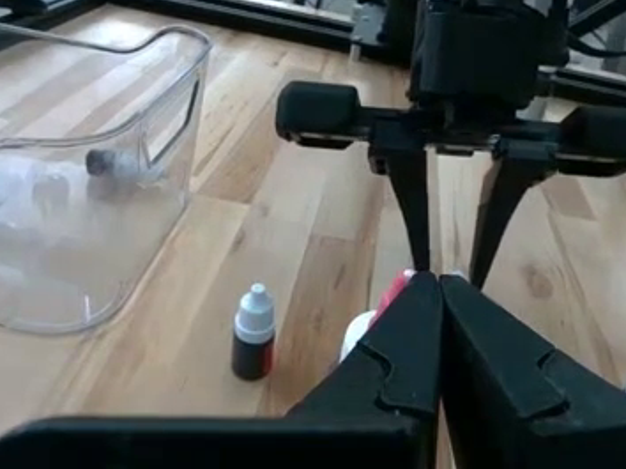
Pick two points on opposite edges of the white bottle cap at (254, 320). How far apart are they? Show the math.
Actual size ≈ 2.7 cm
Edges: (254, 284), (254, 342)
Apparent size = 342 - 284 = 58 px
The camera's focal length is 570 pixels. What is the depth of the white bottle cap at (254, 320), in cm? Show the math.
Depth = focal length × actual size / apparent size = 570 × 2.7 / 58 = 26.5 cm
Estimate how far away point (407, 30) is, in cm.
69.7
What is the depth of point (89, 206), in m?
0.261
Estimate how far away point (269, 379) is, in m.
0.271
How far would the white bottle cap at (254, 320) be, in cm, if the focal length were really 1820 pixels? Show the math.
Depth = focal length × actual size / apparent size = 1820 × 2.7 / 58 = 84.7 cm
